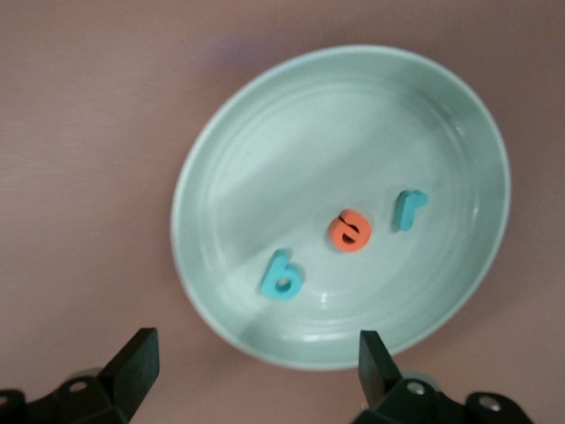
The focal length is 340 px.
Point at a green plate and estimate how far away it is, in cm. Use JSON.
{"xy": [264, 132], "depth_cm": 19.1}
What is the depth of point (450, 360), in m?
0.284
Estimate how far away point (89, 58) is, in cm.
17.3
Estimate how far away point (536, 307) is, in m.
0.276
